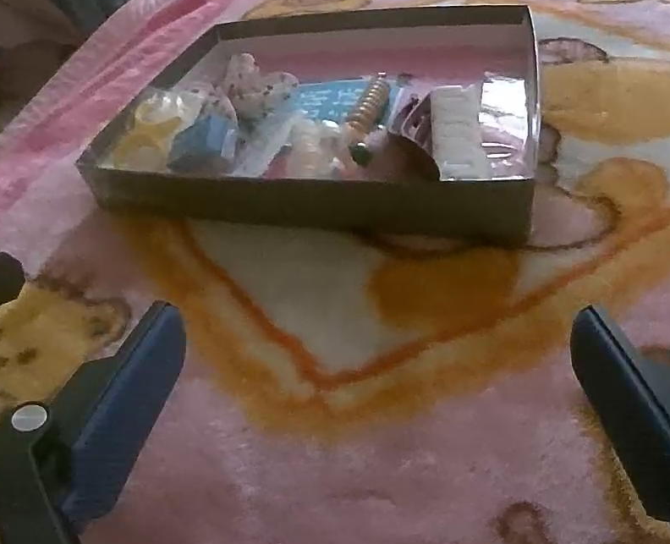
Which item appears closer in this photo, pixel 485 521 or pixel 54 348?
pixel 485 521

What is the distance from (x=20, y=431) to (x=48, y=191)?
37.9 centimetres

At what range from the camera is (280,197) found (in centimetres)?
28.1

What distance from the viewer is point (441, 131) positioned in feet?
0.885

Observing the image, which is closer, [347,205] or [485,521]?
[485,521]

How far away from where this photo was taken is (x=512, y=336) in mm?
222

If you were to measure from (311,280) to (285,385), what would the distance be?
6.3 centimetres

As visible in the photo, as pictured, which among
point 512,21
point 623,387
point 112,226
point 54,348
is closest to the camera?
point 623,387

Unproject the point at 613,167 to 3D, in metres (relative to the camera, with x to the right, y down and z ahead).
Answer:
(0.167, -0.057, 0.274)

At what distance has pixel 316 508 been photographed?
187 mm

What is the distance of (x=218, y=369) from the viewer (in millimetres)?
239

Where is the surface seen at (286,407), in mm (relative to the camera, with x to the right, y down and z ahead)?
(-21, 59, 220)

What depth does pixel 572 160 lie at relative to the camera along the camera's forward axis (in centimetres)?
29.0

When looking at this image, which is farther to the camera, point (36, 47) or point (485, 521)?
point (36, 47)

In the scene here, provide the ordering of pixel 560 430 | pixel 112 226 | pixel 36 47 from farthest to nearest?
pixel 36 47 → pixel 112 226 → pixel 560 430

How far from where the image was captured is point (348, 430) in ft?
0.681

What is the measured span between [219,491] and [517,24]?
1.287ft

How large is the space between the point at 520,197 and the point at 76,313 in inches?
10.04

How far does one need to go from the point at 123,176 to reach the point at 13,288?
0.156m

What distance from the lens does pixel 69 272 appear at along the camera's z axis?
1.015 ft

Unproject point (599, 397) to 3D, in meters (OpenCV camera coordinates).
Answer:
(0.055, 0.029, 0.099)

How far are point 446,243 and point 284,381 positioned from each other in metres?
0.111

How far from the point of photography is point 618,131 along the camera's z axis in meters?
0.293
